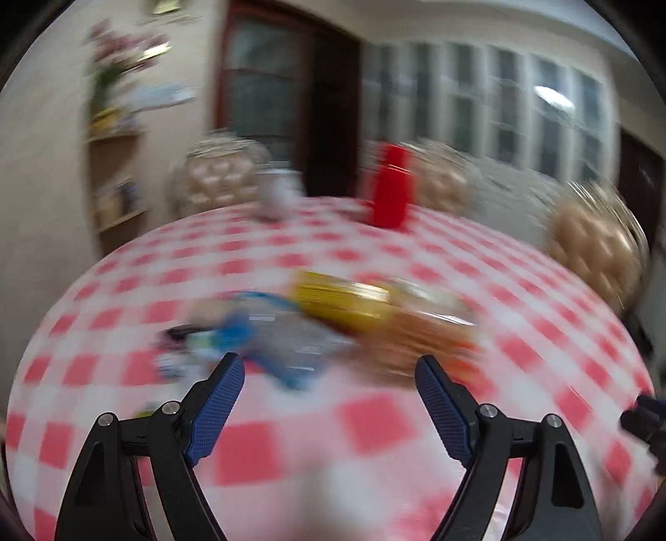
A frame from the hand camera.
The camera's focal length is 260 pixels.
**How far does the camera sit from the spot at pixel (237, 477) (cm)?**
14.9 cm

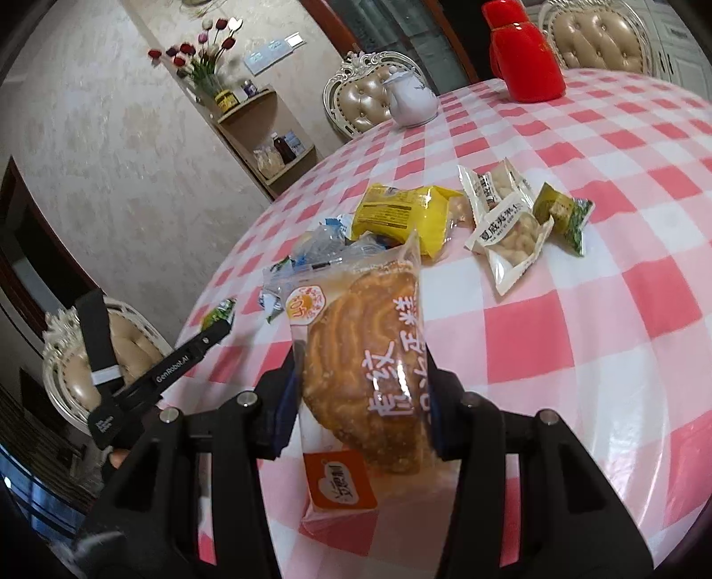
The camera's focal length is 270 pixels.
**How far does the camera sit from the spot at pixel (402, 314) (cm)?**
9.9 cm

